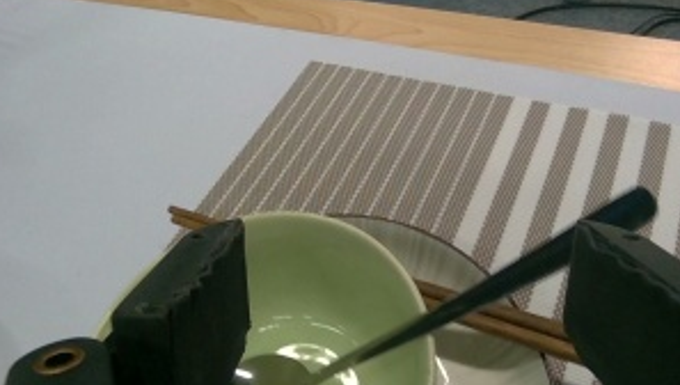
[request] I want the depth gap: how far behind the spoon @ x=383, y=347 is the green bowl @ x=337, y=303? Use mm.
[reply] About 47mm
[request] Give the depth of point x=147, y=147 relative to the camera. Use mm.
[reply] About 351mm
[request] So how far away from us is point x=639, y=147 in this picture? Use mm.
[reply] About 273mm
